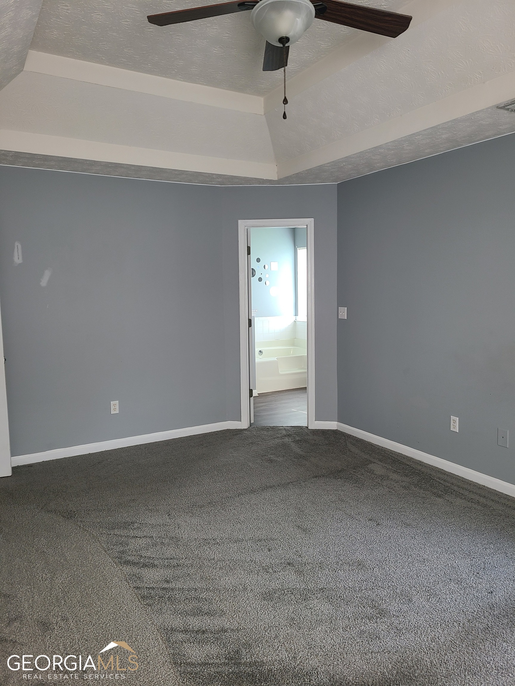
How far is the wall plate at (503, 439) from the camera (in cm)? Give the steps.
Opposite edges: (503, 429), (502, 446)
Physical size ~ 11.9 cm
Size in the image = sqrt((503 - 502)**2 + (446 - 429)**2) = 17 px
Focal length ~ 520 px
Depth = focal length * physical size / size in the image = 520 * 11.9 / 17 = 364.0 cm
